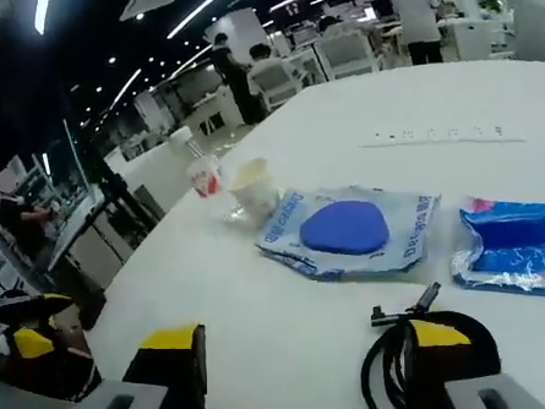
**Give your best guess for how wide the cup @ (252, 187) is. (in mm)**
51

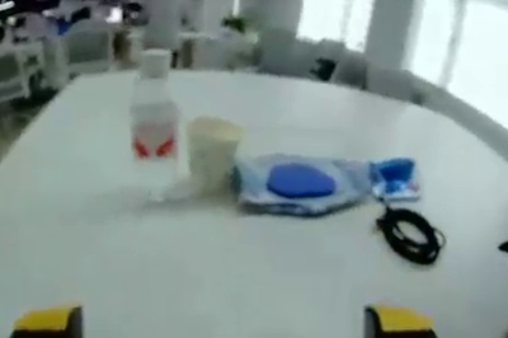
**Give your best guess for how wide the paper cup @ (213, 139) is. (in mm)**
54

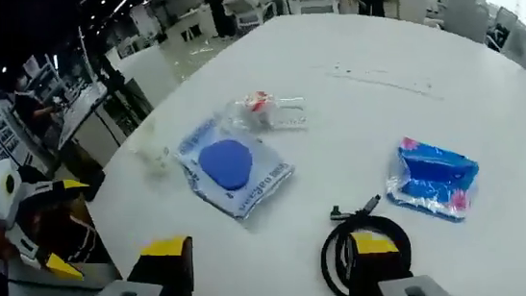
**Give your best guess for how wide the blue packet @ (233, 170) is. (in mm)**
128

